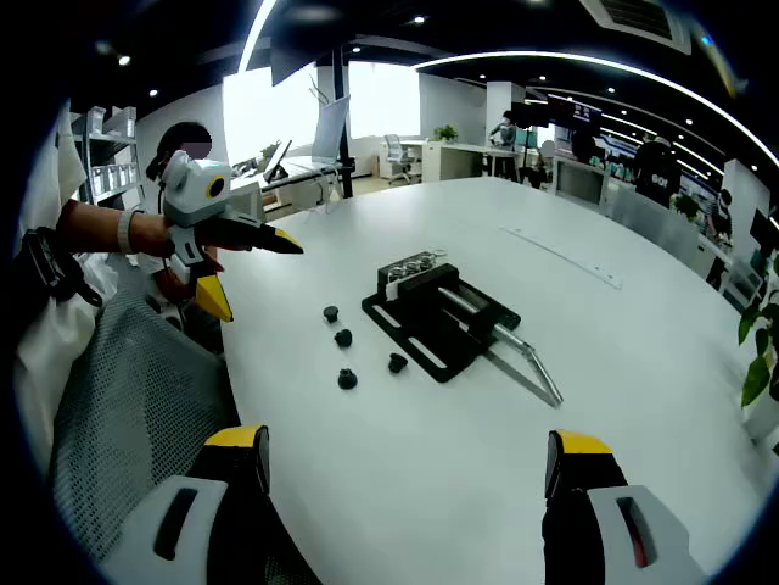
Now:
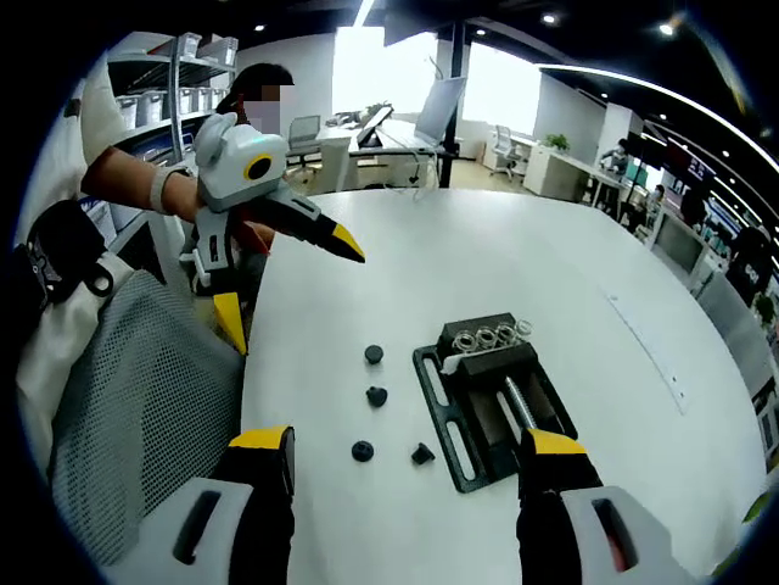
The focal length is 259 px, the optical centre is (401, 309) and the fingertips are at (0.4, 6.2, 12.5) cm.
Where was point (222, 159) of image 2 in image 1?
[189, 181]
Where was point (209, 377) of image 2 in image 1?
[197, 372]
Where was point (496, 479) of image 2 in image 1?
[466, 364]
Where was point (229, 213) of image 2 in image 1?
[194, 229]
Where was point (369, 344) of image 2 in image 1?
[325, 307]
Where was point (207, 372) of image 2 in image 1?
[194, 368]
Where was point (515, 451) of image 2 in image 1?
[470, 334]
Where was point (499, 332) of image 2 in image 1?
[421, 261]
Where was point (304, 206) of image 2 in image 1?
[248, 219]
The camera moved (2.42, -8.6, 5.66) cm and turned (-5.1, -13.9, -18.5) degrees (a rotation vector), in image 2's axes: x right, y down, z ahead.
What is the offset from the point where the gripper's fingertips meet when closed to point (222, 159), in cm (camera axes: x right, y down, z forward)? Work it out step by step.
Same point in image 1: (189, 181)
Lens distortion: too large to triangulate
Estimated depth ~ 13.7 cm
Right of the camera ~ -13.8 cm
Down from the camera ~ -11.5 cm
Offset = (right, down, depth) - fingertips = (-13.8, -11.5, 13.7) - (0.4, 6.2, 12.5) = (-14.2, -17.7, 1.2) cm
Would the fingertips close on that exact spot? no
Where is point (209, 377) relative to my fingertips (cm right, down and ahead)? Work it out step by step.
Same point in image 1: (197, 372)
Lens distortion: too large to triangulate
Estimated depth ~ 21.0 cm
Right of the camera ~ -20.1 cm
Down from the camera ~ 7.1 cm
Offset = (right, down, depth) - fingertips = (-20.1, 7.1, 21.0) - (0.4, 6.2, 12.5) = (-20.5, 0.9, 8.5) cm
Would the fingertips close on that exact spot? no
